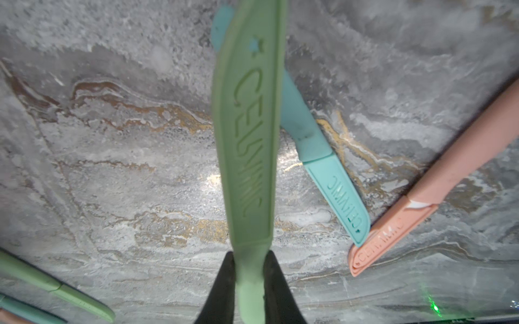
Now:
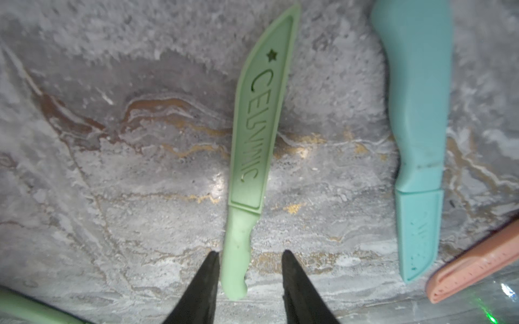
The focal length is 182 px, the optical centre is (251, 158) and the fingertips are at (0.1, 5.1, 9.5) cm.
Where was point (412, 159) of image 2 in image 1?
[291, 133]
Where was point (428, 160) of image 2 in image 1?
[302, 132]
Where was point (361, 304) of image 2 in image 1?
[296, 278]
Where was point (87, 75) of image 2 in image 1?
[42, 62]
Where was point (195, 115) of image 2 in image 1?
[124, 95]
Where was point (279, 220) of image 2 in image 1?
[207, 189]
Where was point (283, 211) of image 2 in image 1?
[208, 181]
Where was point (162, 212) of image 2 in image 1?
[112, 178]
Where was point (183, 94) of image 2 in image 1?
[112, 78]
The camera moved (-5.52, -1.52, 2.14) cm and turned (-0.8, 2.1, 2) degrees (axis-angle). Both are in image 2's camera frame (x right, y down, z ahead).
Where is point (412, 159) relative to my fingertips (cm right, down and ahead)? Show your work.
Match in image 1: (291, 133)
Lens distortion: small
With the camera's turn undone = (291, 133) rotated by (0.8, -2.1, -2) degrees = (283, 129)
Parallax in x = 283 - 412 = -129 px
Pixels from centre = 283 - 251 = 32 px
Depth = (focal length · move right - pixels from centre · move ahead) / parallax = (182 · (-5.52) - 32 · 2.14) / (-129) = (-1004.64 - 68.48) / (-129) = -1073.12 / (-129) = 8.3 cm
Right of the camera = (x - centre x) · depth / focal length = (412 - 251) · 8.3 / 182 = 7.3 cm
Down from the camera = (y - centre y) · depth / focal length = (159 - 158) · 8.3 / 182 = 0.0 cm
From the fingertips = (right, down, depth) - fingertips = (7.3, 0.0, 8.3) - (0.1, 5.1, 9.5) = (7.2, -5.1, -1.2) cm
Between the fingers? no
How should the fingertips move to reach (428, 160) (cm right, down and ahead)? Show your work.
Match in image 1: (302, 132)
Lens distortion: small
With the camera's turn undone = (302, 132) rotated by (0.8, -2.1, -2) degrees = (294, 128)
Parallax in x = 294 - 428 = -134 px
Pixels from centre = 294 - 251 = 43 px
Depth = (focal length · move right - pixels from centre · move ahead) / parallax = (182 · (-5.52) - 43 · 2.14) / (-134) = (-1004.64 - 92.02) / (-134) = -1096.66 / (-134) = 8.2 cm
Right of the camera = (x - centre x) · depth / focal length = (428 - 251) · 8.2 / 182 = 8.0 cm
Down from the camera = (y - centre y) · depth / focal length = (160 - 158) · 8.2 / 182 = 0.1 cm
From the fingertips = (right, down, depth) - fingertips = (8.0, 0.1, 8.2) - (0.1, 5.1, 9.5) = (7.9, -5.0, -1.3) cm
Between the fingers? no
